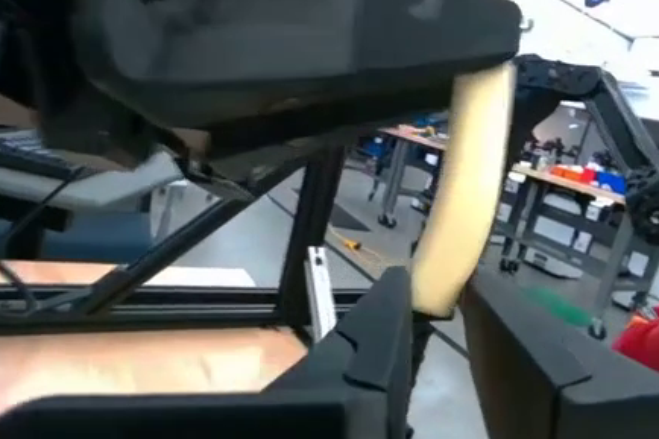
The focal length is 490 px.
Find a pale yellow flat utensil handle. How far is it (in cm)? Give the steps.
Location: (460, 181)
Edges: (434, 315), (495, 67)
Span in the image = sqrt((495 - 434)^2 + (315 - 67)^2) = 255 px
Physical span ≈ 5.3 cm
Depth = focal length * physical span / span in the image = 490 * 5.3 / 255 = 10.2 cm
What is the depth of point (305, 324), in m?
0.598
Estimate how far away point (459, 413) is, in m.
2.093
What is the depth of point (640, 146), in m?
0.585
